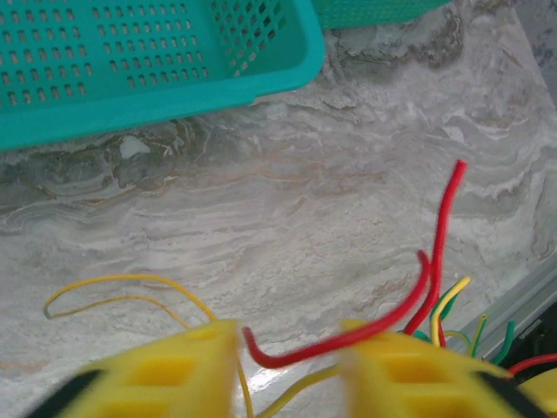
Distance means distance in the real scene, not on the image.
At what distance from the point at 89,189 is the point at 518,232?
19.05 inches

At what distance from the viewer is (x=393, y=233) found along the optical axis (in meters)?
0.356

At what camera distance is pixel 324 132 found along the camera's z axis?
1.121 feet

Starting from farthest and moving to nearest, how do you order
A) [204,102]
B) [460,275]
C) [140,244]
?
[460,275] > [140,244] > [204,102]

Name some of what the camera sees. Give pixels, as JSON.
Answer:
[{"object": "red cable", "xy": [288, 357]}]

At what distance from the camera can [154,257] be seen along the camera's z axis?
26.4 centimetres

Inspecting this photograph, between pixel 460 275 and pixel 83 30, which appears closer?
pixel 83 30

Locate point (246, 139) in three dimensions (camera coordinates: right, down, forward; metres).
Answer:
(-0.032, -0.063, 0.309)

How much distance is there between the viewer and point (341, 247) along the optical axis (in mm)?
330

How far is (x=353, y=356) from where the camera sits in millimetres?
76

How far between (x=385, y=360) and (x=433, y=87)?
421 mm

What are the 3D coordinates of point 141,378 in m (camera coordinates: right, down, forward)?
(-0.028, 0.034, 0.068)

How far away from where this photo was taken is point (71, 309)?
0.782 ft

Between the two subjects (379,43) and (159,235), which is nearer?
(159,235)

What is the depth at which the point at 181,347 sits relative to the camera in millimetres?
73

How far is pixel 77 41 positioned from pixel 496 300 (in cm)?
49.6

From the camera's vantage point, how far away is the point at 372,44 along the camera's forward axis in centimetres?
38.5

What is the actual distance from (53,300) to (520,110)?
586 mm
